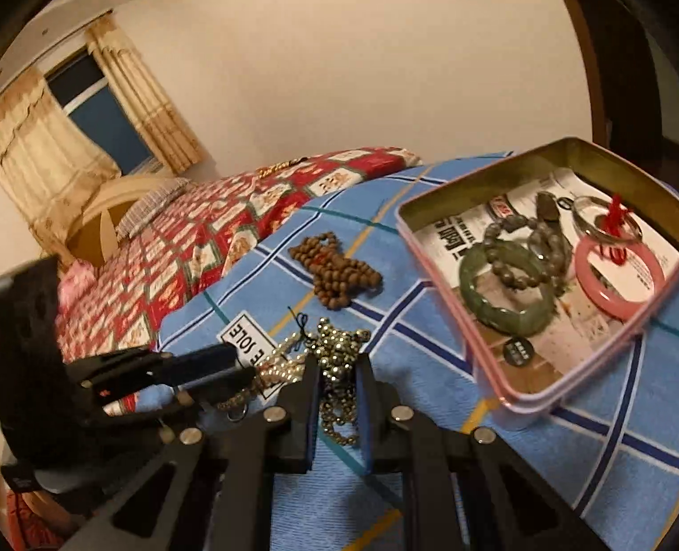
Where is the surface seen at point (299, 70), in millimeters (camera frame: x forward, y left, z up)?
(1225, 215, 1184)

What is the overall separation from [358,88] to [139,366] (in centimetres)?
146.9

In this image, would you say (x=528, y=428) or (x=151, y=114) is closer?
(x=528, y=428)

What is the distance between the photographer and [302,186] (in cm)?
42.9

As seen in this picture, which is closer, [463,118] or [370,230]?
[370,230]

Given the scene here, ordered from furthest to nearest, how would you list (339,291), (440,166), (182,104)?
1. (182,104)
2. (440,166)
3. (339,291)

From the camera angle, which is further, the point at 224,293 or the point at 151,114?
the point at 151,114

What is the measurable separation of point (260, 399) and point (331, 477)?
0.072m

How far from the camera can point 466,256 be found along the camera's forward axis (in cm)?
16.3

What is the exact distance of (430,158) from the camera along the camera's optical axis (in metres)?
1.259

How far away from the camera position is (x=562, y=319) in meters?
0.115

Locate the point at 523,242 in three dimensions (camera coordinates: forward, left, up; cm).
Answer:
(16.0, -13.0, 2.5)

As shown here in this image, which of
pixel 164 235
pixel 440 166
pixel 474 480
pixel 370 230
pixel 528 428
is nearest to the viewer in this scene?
pixel 474 480

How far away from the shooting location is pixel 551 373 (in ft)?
0.327

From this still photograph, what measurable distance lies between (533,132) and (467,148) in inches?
13.69

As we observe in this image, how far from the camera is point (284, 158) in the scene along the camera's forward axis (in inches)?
77.06

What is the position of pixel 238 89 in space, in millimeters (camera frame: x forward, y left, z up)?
(1566, 725, 1385)

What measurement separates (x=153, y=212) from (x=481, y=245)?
1.793 meters

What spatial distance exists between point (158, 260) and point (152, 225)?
2.930 ft

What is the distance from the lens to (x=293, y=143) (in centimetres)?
176.2

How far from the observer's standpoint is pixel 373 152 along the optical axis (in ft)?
1.686

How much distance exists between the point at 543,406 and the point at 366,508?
0.091 meters

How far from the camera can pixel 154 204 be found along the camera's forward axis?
139.6 cm
